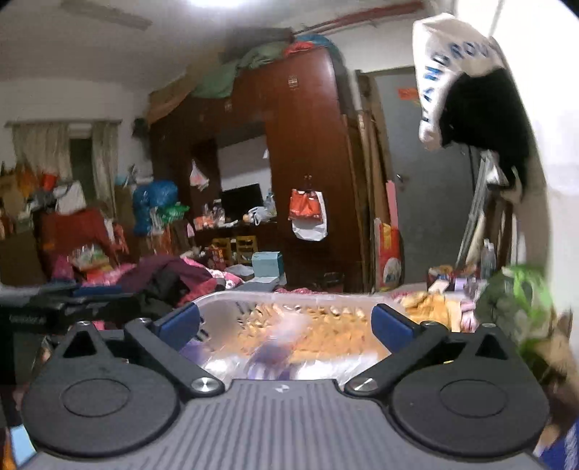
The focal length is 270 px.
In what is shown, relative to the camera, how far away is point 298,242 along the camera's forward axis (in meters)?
2.531

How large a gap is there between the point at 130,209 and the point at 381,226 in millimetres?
3041

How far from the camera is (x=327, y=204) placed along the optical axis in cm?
232.9

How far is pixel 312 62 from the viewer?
6.756 feet

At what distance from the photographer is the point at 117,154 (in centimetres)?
320.7

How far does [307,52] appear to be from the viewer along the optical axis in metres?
2.044

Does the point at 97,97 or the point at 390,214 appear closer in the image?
the point at 390,214

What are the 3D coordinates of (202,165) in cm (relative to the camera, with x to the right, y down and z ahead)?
(-106.0, -96.6, 318.5)

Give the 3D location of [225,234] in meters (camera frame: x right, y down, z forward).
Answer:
(-0.683, -0.097, 2.960)

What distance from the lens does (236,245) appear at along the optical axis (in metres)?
2.890

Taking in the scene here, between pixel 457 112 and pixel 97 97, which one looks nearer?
pixel 457 112

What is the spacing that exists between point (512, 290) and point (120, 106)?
4625mm

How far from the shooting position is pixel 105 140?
3033 millimetres

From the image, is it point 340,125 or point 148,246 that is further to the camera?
point 148,246

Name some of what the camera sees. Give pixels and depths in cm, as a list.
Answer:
- wardrobe (308, 144): 228.9 cm
- basket (289, 298): 35.3 cm
- jacket (463, 79): 72.0 cm

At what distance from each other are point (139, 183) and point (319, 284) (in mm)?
2710

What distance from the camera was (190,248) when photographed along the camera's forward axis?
307.9 cm

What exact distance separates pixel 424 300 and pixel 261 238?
1966 millimetres
